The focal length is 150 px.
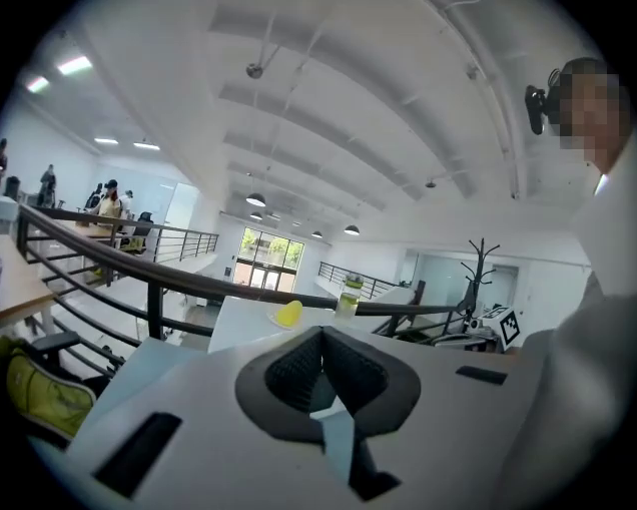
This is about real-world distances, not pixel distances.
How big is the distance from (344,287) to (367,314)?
44.8 centimetres

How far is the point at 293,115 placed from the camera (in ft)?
7.436

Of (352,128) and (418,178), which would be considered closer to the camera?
(352,128)

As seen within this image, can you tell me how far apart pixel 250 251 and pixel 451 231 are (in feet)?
25.514

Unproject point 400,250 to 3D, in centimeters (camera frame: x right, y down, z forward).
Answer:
(261.3, -12.5, 450.6)

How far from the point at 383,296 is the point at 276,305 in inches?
120.71

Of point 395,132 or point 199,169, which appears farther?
point 199,169

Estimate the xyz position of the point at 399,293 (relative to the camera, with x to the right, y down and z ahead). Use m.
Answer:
(1.930, 0.918, 3.328)

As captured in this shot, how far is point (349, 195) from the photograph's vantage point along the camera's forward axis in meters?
5.010

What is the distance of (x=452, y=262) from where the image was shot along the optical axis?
4089 mm

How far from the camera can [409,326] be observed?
3375mm

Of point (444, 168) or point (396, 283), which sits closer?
point (444, 168)

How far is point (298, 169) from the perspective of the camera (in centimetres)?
391.6

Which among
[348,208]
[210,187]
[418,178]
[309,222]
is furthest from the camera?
[309,222]

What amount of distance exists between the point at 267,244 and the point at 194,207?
12.516 feet

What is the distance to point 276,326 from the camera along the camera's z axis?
0.366 metres

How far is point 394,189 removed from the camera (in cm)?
393.2

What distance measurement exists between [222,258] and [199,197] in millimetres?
3616

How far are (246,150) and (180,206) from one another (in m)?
2.559

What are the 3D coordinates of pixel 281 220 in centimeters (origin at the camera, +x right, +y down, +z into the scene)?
(-170.2, -158.7, 684.9)

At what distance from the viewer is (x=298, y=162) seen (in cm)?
384.9

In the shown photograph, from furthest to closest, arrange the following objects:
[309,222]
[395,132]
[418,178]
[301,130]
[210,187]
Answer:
1. [309,222]
2. [210,187]
3. [418,178]
4. [301,130]
5. [395,132]

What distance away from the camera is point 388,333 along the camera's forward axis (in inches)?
39.43
